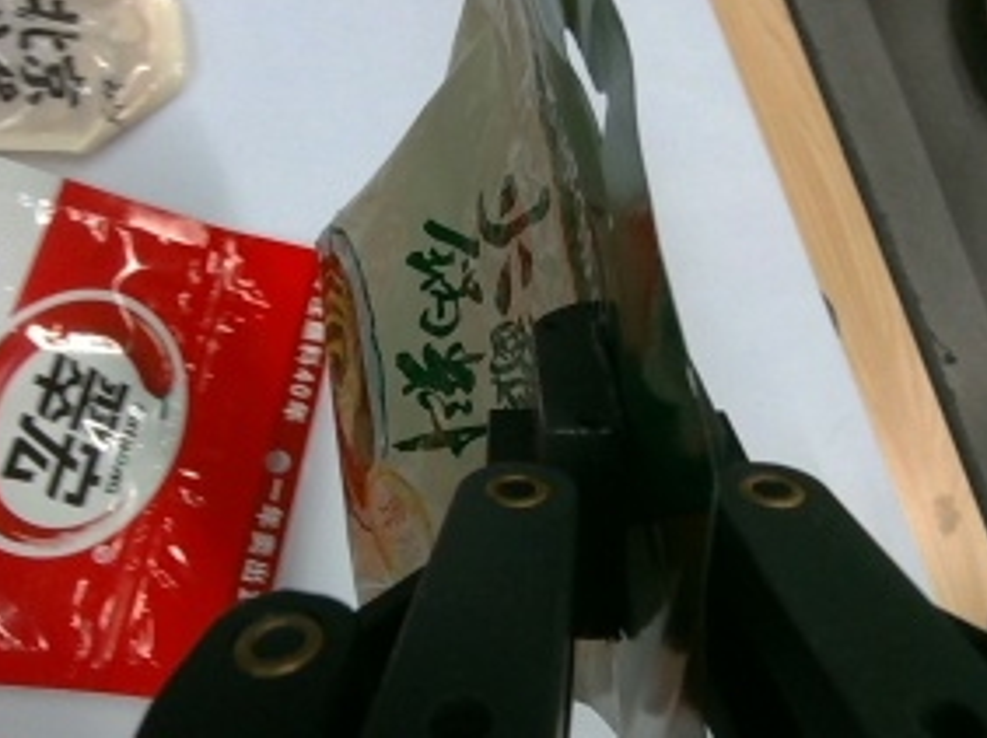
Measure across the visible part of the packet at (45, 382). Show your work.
Physical size ≈ 15.9 cm
Opposite edges: (23, 682), (61, 180)
Apparent size = sqrt((61 - 23)^2 + (682 - 180)^2) = 503 px
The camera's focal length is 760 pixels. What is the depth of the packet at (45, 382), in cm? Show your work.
Depth = focal length * physical size / apparent size = 760 * 15.9 / 503 = 24.0 cm
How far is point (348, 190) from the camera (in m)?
0.306
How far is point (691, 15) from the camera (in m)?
0.414
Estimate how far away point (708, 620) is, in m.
0.069
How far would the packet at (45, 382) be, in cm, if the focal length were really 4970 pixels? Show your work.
Depth = focal length * physical size / apparent size = 4970 * 15.9 / 503 = 157.1 cm
